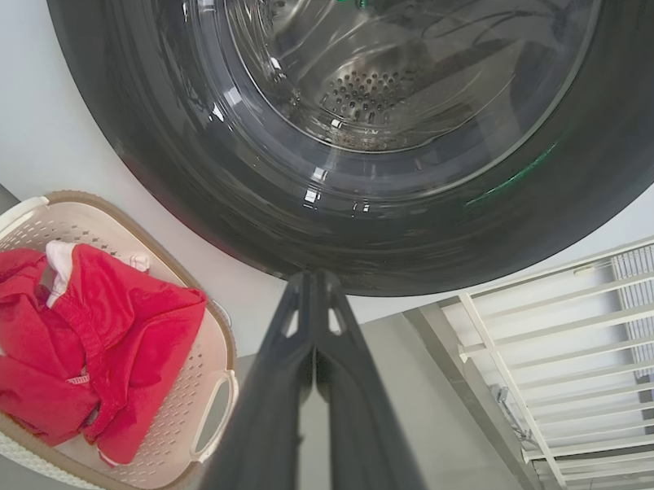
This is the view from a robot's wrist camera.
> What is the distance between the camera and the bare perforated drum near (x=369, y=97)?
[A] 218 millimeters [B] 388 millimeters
B
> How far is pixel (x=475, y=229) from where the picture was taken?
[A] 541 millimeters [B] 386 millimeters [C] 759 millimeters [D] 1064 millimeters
B
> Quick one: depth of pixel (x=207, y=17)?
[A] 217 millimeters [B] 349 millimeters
B
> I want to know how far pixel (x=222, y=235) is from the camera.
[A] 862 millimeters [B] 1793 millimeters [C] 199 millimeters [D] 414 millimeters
D
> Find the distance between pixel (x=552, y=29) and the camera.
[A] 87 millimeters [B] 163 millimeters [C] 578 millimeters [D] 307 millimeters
D
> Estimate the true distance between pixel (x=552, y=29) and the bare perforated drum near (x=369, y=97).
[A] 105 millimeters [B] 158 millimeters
B
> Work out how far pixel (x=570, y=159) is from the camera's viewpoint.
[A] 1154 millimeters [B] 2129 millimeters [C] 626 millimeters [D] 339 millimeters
D
